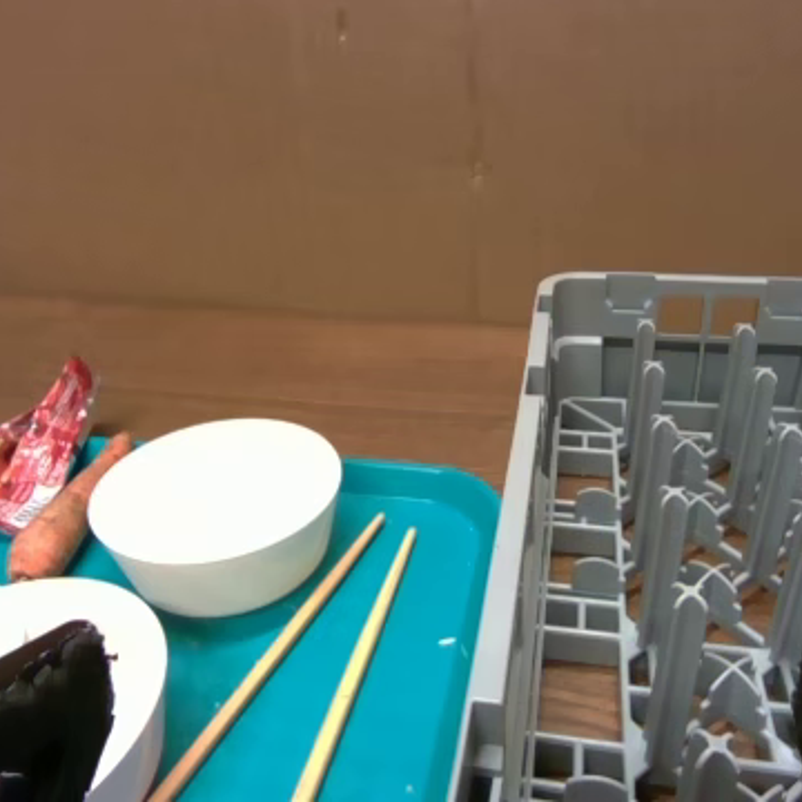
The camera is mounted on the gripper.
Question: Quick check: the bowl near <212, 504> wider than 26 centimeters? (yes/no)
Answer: No.

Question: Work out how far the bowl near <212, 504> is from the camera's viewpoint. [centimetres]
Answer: Approx. 38.6 centimeters.

